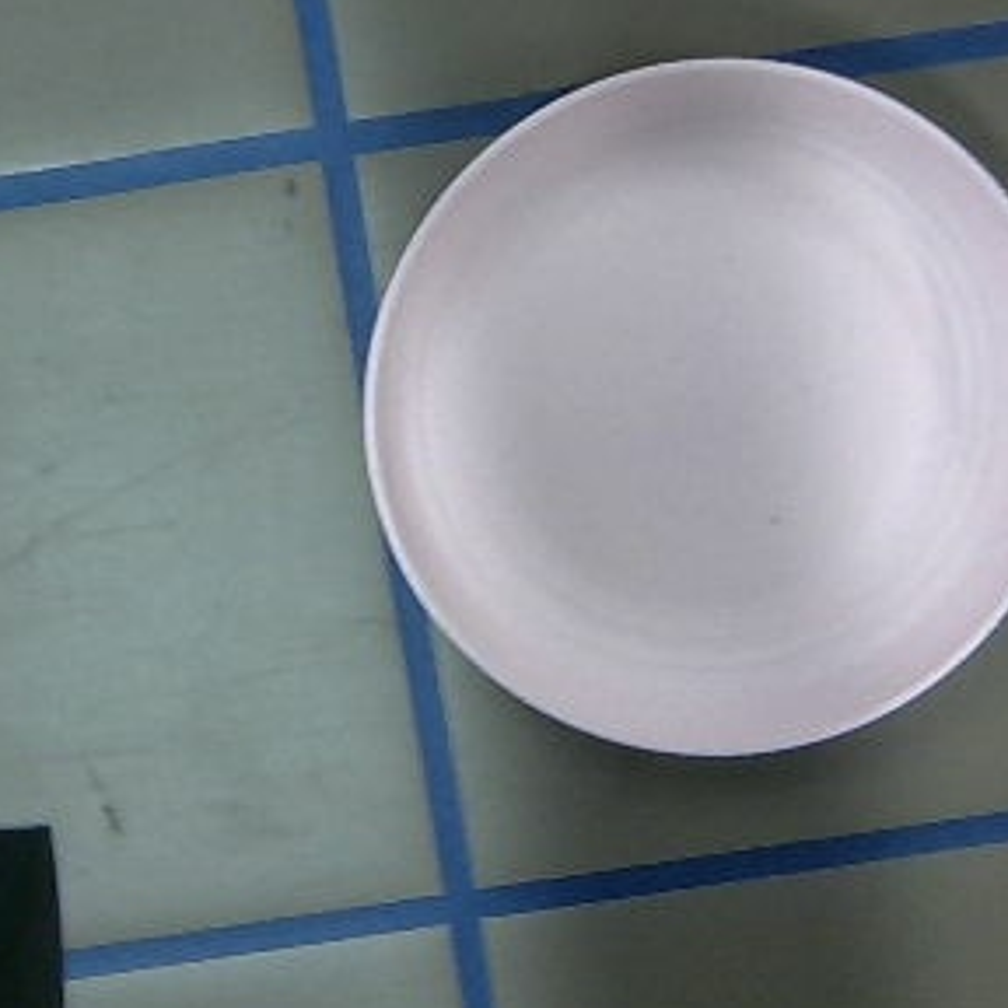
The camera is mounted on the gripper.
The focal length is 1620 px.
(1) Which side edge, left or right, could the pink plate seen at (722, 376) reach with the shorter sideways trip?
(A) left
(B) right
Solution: (B)
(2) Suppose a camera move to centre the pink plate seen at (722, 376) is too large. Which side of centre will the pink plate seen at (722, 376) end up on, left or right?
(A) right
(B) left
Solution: (B)
